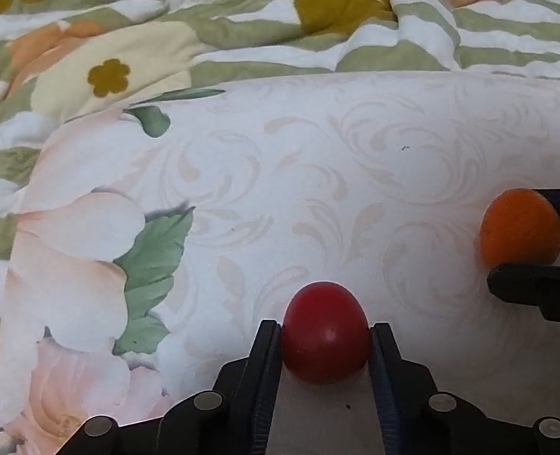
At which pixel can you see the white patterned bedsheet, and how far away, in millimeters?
(328, 171), 168 millimeters

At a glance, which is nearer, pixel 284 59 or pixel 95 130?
pixel 95 130

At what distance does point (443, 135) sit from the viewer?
0.17 metres

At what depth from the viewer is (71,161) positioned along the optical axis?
184 mm

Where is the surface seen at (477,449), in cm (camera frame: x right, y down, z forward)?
(3.7, 4.4, 5.5)

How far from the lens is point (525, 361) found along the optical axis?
0.12 metres

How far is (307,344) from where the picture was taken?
0.11m

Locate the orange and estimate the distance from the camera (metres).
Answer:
(520, 231), 0.113 metres

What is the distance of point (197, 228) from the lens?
15.8 centimetres

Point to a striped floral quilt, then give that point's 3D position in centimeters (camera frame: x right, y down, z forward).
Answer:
(238, 21), at (-7.3, -32.2, 51.6)

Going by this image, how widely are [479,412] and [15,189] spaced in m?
0.57

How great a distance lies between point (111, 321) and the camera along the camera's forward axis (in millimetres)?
141

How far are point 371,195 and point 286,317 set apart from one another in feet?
0.23

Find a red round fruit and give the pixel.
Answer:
(325,332)

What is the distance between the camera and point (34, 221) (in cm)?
16.6

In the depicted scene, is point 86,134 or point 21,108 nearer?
point 86,134

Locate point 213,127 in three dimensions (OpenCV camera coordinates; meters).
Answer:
(-0.035, -0.052, 0.186)

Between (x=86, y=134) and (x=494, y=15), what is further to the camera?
(x=494, y=15)

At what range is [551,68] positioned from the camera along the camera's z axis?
429 mm

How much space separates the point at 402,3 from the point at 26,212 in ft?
1.79

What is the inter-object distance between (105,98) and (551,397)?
57.3 cm
